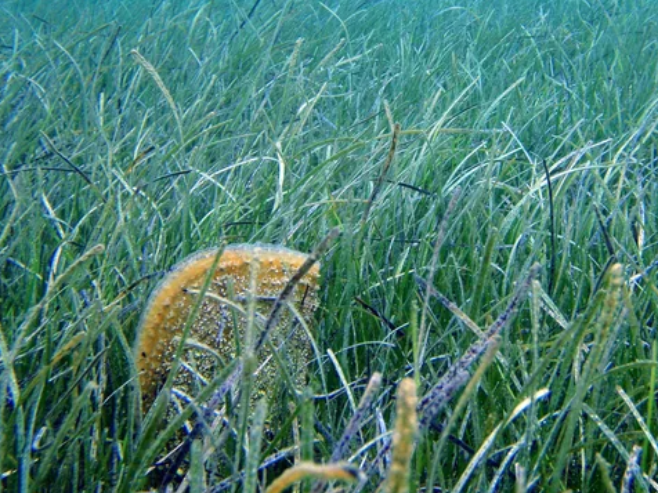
How wide does the yellow-brown shell measure? Roughly is fine. Answer in a sentence. Answer: The real-world width of the yellow-brown shell is close to 16 cm.
